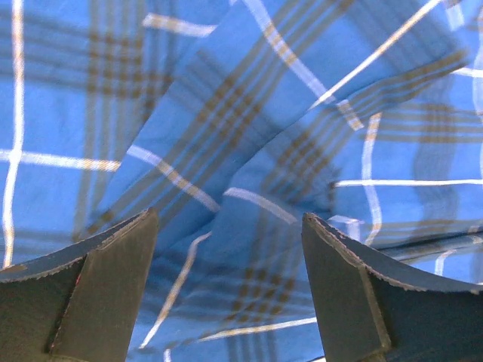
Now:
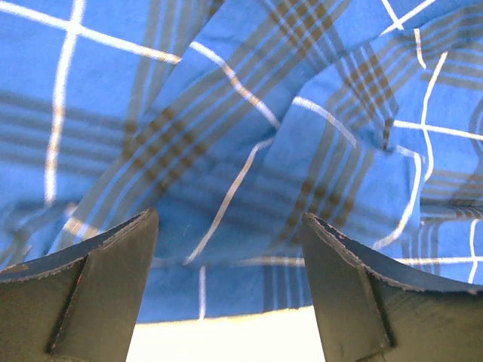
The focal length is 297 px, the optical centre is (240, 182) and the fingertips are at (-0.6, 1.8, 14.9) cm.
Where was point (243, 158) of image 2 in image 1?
[184, 253]
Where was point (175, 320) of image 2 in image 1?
out of view
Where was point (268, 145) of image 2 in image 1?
[207, 238]
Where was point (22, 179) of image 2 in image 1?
out of view
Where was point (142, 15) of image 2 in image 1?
[79, 133]
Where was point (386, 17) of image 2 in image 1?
[311, 94]
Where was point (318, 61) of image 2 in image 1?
[249, 147]
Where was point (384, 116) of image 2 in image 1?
[325, 181]
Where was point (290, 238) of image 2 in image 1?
[239, 318]
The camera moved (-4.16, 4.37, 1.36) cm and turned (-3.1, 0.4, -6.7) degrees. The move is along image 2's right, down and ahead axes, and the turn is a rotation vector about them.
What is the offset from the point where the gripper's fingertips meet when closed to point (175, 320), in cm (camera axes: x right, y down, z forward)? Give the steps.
Match in image 1: out of view, so can't triangulate
Depth ≈ 19.8 cm
Right of the camera = (x - centre x) * depth / focal length = (175 - 240) * 19.8 / 297 = -4.3 cm
Down from the camera = (y - centre y) * depth / focal length = (320 - 182) * 19.8 / 297 = 9.2 cm
From the fingertips = (right, down, depth) - fingertips = (-4.3, 9.2, 19.8) - (-0.6, 1.8, 14.9) = (-3.7, 7.4, 4.9) cm
Between the fingers? no
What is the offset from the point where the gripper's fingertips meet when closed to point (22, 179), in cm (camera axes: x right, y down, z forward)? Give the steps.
Match in image 1: out of view, so can't triangulate
Depth ≈ 16.5 cm
Right of the camera ≈ -12.3 cm
Down from the camera ≈ -0.2 cm
From the fingertips = (right, down, depth) - fingertips = (-12.3, -0.2, 16.5) - (-0.6, 1.8, 14.9) = (-11.7, -2.0, 1.6) cm
Between the fingers? no
